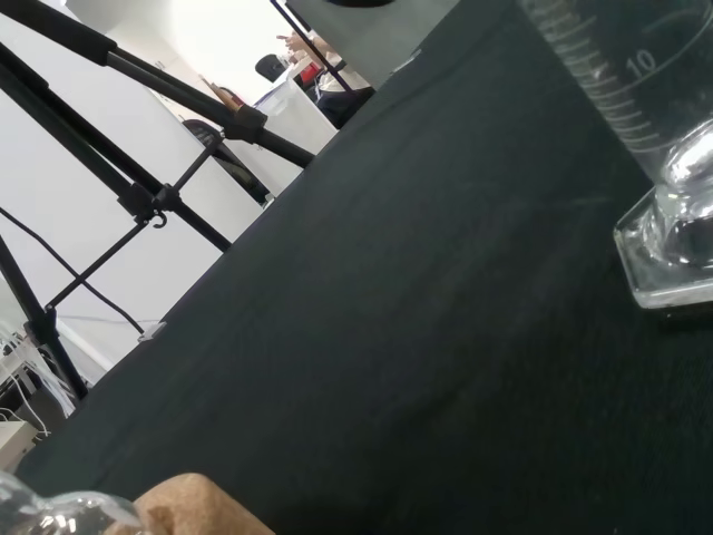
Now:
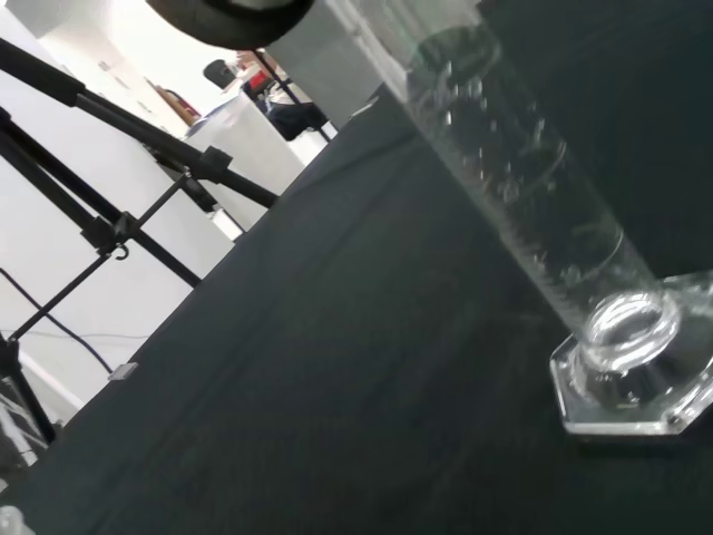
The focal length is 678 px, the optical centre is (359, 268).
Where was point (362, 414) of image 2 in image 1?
[384, 330]
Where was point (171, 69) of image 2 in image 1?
[224, 66]
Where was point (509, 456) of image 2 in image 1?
[559, 346]
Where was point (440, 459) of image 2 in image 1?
[472, 362]
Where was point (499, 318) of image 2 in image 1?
[549, 207]
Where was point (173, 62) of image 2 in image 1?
[226, 59]
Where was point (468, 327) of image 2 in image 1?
[510, 223]
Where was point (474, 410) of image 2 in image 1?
[515, 305]
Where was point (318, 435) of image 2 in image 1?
[334, 359]
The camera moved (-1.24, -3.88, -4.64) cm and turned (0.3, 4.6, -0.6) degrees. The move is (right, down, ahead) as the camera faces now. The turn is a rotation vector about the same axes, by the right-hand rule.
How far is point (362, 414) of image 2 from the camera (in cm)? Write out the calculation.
Same point in image 1: (384, 330)
Lens distortion: small
Corrected for the turn = (384, 330) rotated by (-0.3, -4.6, 0.6) degrees = (329, 334)
Shift in y = 334 − 414 = -80 px
Pixels from centre = 334 − 268 = 66 px
Depth = (focal length × move down − pixels from centre × move ahead) / shift = (678 × (-3.88) − 66 × (-4.64)) / (-80) = (-2630.64 − (-306.24)) / (-80) = -2324.4 / (-80) = 29.1 cm
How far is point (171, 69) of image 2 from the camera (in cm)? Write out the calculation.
Same point in image 1: (224, 66)
Lens distortion: small
Corrected for the turn = (224, 66) rotated by (-0.3, -4.6, 0.6) degrees = (169, 64)
Shift in y = 64 − 69 = -5 px, too small to triangulate
Depth by eye ≈ 639.5 cm
